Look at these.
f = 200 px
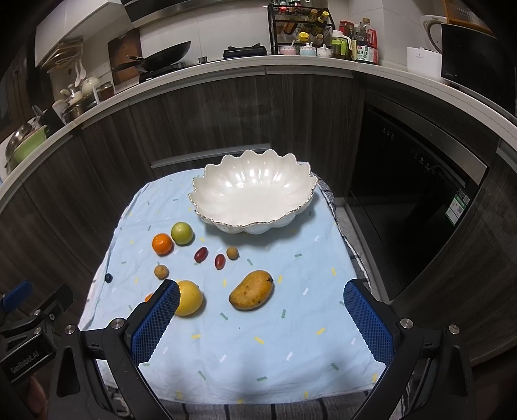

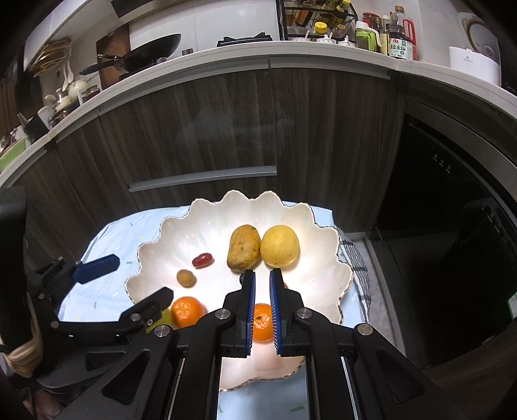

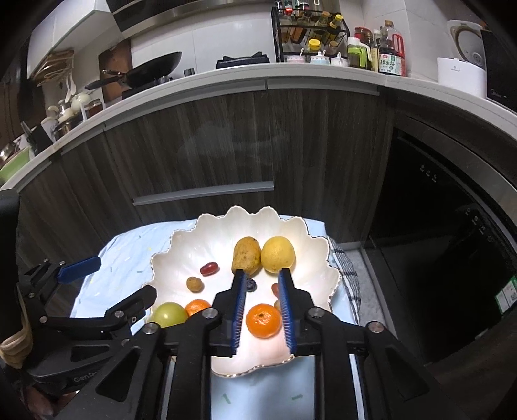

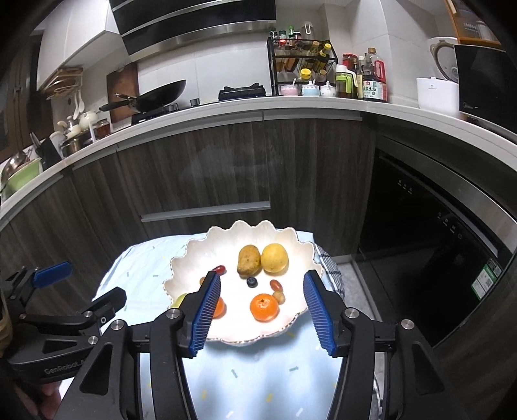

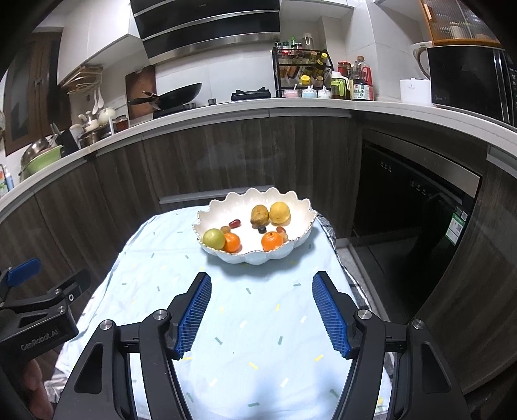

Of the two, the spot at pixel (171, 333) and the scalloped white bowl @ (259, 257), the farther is the scalloped white bowl @ (259, 257).
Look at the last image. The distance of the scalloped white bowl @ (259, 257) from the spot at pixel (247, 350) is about 163 millimetres.
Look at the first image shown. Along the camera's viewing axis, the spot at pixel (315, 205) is 436 millimetres out.
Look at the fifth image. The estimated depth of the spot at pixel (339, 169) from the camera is 839 millimetres.
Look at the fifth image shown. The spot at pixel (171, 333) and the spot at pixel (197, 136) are 834 millimetres apart.
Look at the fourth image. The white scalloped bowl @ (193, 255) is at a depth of 406 millimetres.
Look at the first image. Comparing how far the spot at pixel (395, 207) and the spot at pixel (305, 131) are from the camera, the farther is the spot at pixel (305, 131).
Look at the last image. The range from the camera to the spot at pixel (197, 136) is 754 millimetres.
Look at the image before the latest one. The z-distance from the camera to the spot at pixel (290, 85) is 777 millimetres.
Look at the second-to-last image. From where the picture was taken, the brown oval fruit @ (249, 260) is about 389 millimetres away.
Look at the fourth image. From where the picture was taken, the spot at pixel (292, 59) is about 728 millimetres away.
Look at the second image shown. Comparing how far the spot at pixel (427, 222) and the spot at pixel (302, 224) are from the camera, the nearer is the spot at pixel (302, 224).
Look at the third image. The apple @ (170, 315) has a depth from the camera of 210 millimetres.
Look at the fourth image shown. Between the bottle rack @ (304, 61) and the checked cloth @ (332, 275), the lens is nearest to the checked cloth.
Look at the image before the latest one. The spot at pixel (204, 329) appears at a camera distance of 81 millimetres.
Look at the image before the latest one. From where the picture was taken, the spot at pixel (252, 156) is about 660 millimetres away.
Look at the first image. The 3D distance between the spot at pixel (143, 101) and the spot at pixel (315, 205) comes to 787 millimetres.
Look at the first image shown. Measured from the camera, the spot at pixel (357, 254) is 351 millimetres away.
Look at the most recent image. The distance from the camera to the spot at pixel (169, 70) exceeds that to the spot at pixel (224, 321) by 667 millimetres.
